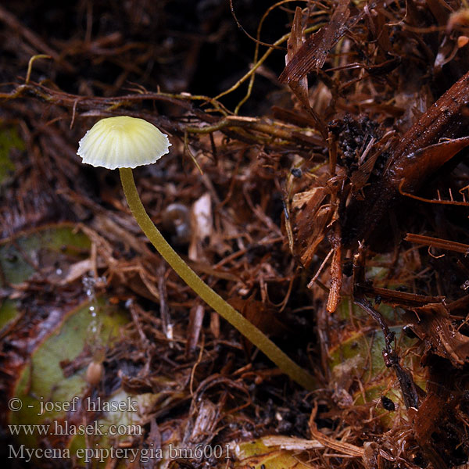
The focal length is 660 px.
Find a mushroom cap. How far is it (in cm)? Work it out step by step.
Pixel: (123, 143)
Opposite edges: (78, 145), (169, 141)
Size in pixels = sqrt((169 - 78)**2 + (145 - 141)**2) = 91 px
True size ~ 1.2 cm
Distance from the camera = focal length * true size / size in pixels = 660 * 1.2 / 91 = 8.7 cm
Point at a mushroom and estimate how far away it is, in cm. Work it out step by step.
Pixel: (143, 151)
Opposite edges: (98, 123), (307, 388)
Size in pixels = sqrt((307 - 98)**2 + (388 - 123)**2) = 337 px
True size ~ 4.7 cm
Distance from the camera = focal length * true size / size in pixels = 660 * 4.7 / 337 = 9.2 cm
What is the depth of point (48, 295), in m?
0.128
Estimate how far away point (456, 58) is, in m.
0.098
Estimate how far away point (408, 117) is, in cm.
10.1
